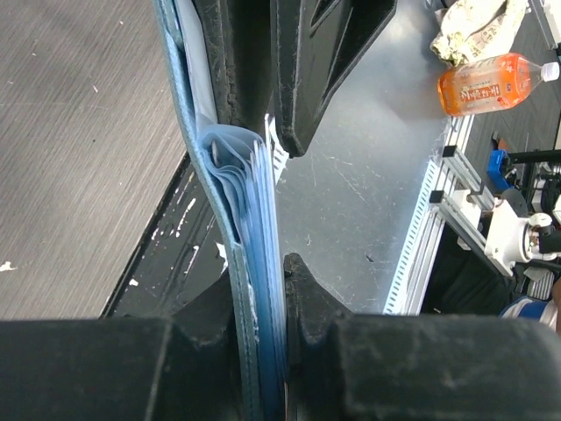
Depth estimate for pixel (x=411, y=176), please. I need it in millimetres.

756 millimetres

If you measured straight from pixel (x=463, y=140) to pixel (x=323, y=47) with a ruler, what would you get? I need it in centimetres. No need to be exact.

89 centimetres

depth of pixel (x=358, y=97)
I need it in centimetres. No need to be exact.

65 centimetres

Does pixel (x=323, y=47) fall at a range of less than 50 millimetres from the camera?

no

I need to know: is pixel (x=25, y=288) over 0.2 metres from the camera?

yes

